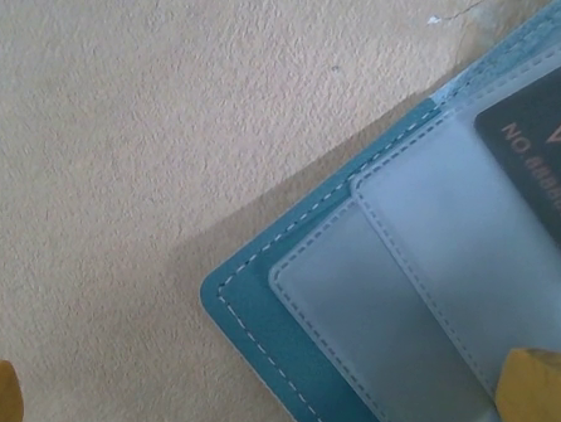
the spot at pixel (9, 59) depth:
101mm
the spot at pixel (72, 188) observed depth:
103mm
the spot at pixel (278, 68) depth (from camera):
98mm
